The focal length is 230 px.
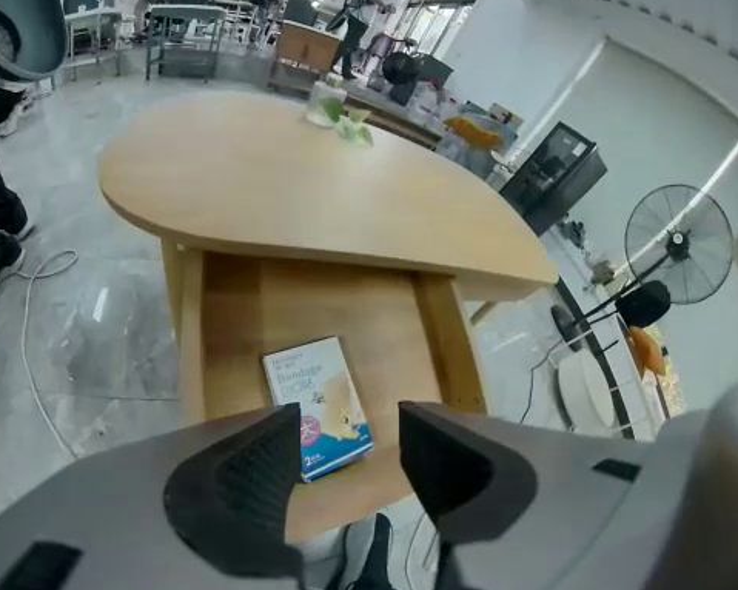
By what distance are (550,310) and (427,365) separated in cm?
188.3

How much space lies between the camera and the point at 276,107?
37.2 centimetres

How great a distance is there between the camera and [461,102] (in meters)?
2.803

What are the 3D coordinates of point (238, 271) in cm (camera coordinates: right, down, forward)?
(-16.2, -2.8, 26.0)

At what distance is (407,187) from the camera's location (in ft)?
1.214

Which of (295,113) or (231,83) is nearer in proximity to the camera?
(295,113)

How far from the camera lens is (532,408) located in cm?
94.1

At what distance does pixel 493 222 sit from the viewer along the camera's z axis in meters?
0.490

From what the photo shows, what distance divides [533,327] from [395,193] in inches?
58.16

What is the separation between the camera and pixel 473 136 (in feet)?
6.045

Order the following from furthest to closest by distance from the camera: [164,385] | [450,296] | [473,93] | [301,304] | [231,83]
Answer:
1. [473,93]
2. [231,83]
3. [164,385]
4. [450,296]
5. [301,304]

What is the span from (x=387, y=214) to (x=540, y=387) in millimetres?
1298

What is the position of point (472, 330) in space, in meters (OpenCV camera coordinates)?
(0.150, 0.052, 0.327)

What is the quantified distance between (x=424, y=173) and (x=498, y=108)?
10.642ft

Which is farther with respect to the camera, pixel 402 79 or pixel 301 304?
pixel 402 79

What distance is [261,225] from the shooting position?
182 millimetres

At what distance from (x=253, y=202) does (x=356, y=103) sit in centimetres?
300.9

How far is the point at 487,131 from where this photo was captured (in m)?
1.820

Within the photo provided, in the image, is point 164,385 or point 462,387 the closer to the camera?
point 462,387

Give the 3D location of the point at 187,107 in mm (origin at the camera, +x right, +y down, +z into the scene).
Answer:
(-298, -318, 250)

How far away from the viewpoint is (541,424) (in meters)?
0.915

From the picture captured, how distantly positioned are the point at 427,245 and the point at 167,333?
0.655 meters

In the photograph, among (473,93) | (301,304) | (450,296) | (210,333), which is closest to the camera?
(210,333)
